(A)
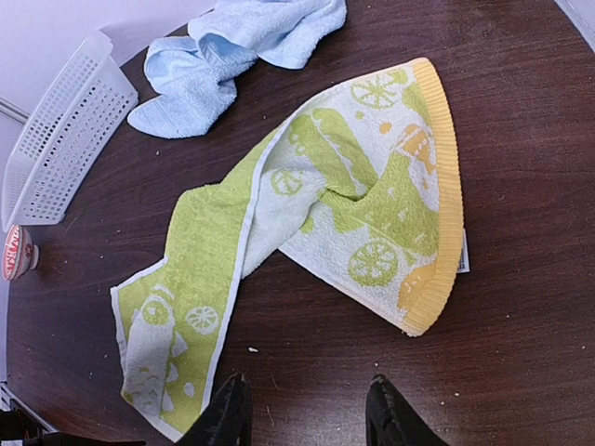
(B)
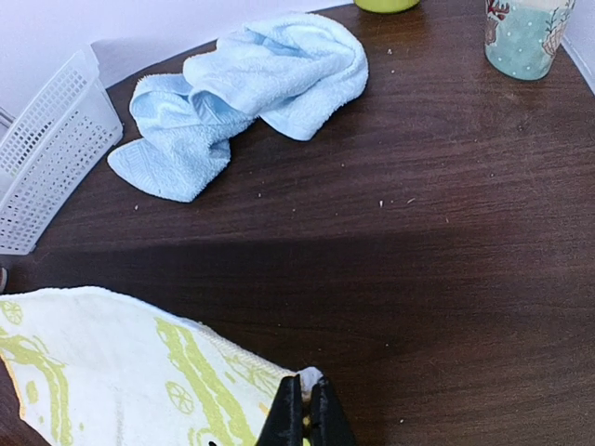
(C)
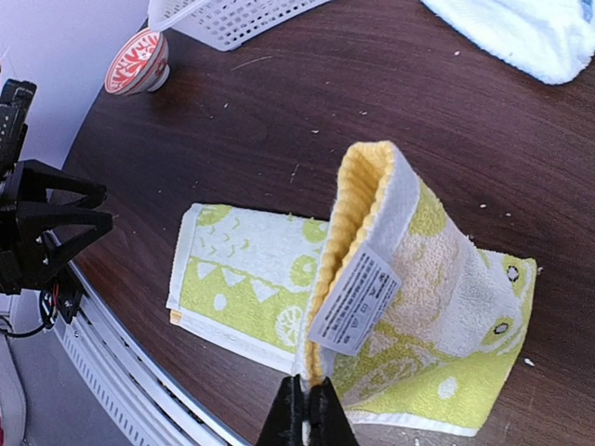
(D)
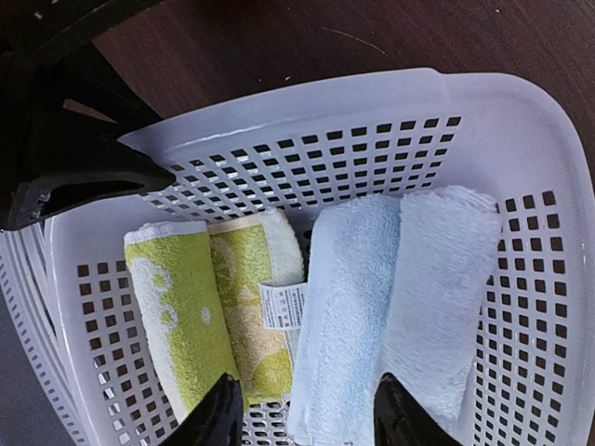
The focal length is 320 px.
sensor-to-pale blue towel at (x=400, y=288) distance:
0.146 m
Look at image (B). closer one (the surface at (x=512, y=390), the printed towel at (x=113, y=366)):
The surface at (x=512, y=390)
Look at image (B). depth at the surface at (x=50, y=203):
0.360 m
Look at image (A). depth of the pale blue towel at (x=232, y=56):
0.304 m
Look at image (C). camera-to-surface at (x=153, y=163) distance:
0.363 m
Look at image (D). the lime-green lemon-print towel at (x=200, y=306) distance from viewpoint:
0.169 m
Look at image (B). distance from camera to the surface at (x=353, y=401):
0.189 m
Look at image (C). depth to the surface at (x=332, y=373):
0.094 m
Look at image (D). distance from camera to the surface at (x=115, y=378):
0.147 m
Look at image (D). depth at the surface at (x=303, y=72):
0.221 m
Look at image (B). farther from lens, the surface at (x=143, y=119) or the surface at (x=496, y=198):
The surface at (x=143, y=119)
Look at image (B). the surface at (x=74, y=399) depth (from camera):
0.238 m
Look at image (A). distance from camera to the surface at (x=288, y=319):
0.239 m
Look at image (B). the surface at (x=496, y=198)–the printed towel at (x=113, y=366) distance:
0.340 m
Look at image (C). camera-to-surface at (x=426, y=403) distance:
0.190 m
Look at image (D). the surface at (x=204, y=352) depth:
0.160 m
